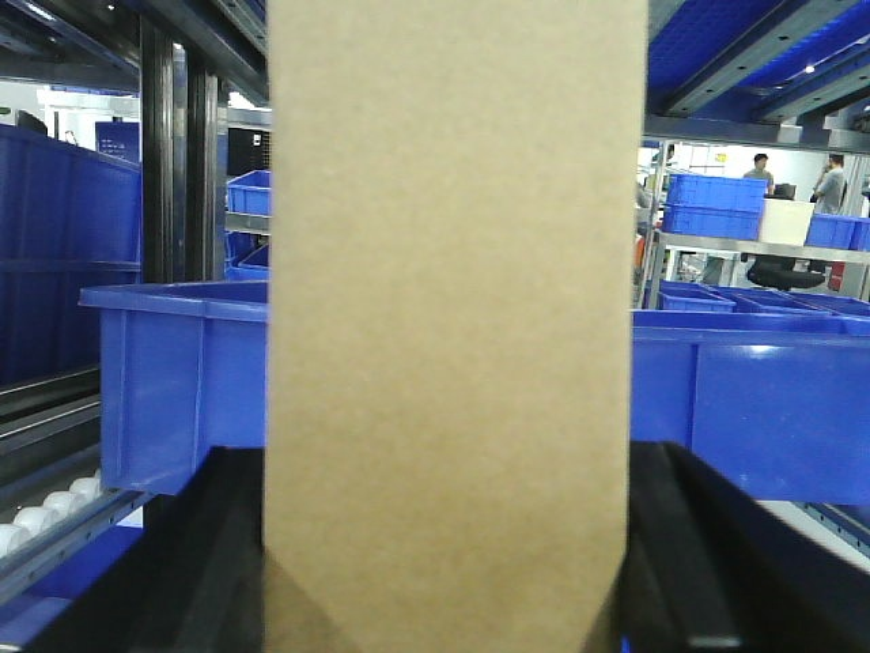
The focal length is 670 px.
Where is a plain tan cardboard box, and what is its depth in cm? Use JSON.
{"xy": [457, 136], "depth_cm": 8.4}
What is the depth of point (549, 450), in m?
0.086
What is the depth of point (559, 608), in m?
0.086
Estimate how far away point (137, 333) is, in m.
0.569
